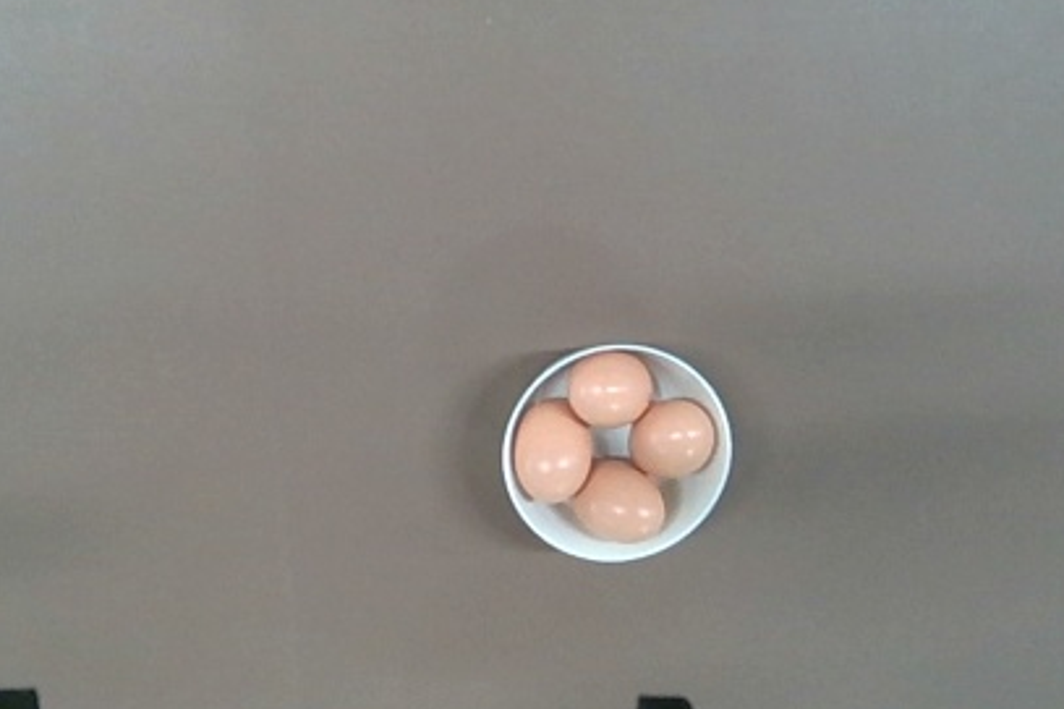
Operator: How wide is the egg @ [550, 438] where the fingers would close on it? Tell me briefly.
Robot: Best guess: 4.0 centimetres.
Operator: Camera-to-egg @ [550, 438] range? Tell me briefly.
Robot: Its depth is about 52.1 centimetres.
